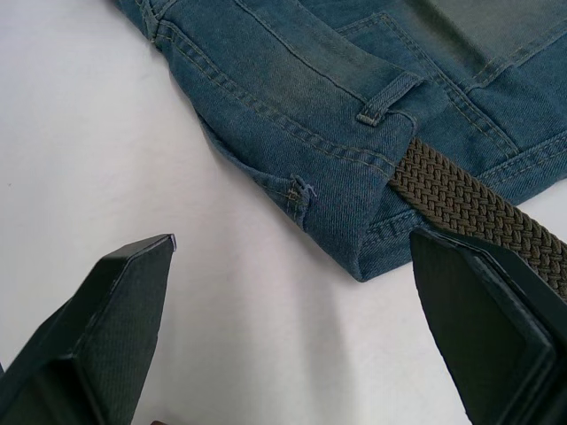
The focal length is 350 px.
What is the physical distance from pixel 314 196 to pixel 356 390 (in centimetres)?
9.7

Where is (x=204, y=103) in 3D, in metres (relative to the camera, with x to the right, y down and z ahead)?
(-0.051, -0.068, 0.221)

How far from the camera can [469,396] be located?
0.071 metres

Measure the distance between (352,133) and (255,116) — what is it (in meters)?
0.059

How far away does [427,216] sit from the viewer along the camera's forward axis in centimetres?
18.3

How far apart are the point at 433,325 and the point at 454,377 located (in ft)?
0.043

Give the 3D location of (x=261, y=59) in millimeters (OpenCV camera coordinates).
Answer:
(-14, -97, 224)

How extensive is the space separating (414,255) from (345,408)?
0.340 feet

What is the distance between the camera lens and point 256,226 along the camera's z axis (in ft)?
0.648

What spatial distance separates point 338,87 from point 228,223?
0.348 feet

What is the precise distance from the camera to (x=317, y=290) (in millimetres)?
184

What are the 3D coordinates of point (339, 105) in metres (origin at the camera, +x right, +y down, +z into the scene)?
(0.033, -0.060, 0.202)

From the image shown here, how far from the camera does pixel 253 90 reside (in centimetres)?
21.6

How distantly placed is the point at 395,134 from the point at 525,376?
0.495 ft

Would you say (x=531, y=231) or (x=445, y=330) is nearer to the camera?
(x=445, y=330)

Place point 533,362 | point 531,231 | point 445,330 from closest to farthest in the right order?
point 533,362 → point 445,330 → point 531,231

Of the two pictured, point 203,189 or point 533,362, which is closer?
point 533,362

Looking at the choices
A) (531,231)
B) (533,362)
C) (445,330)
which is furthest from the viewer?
(531,231)

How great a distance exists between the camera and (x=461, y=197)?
0.611ft

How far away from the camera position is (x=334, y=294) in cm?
18.3

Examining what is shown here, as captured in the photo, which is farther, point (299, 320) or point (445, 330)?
point (299, 320)

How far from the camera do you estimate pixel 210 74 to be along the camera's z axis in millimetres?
224

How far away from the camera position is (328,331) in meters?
0.177
